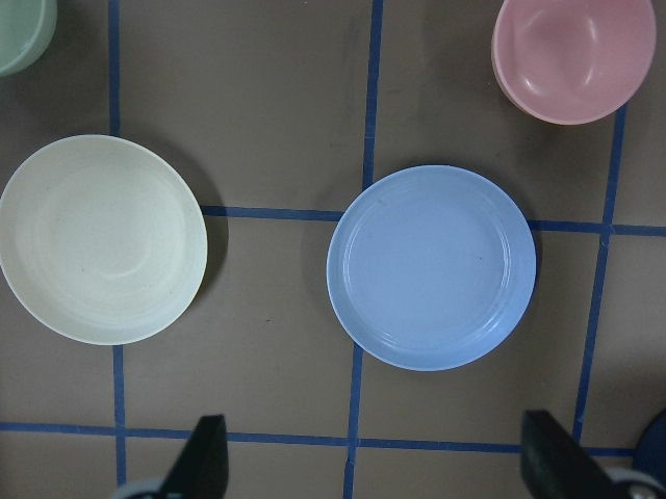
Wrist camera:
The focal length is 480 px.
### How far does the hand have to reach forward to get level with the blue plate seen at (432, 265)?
32.7 centimeters

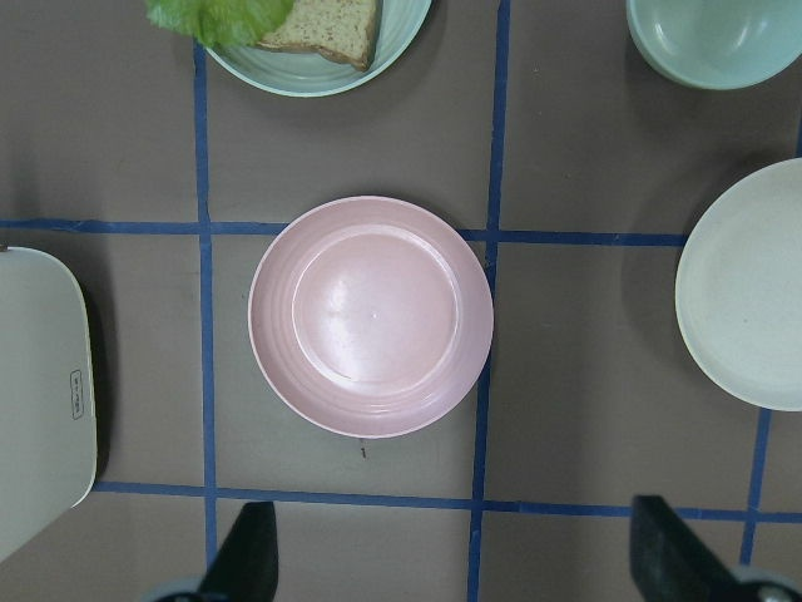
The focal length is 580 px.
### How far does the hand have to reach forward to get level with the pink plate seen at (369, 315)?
34.1 centimeters

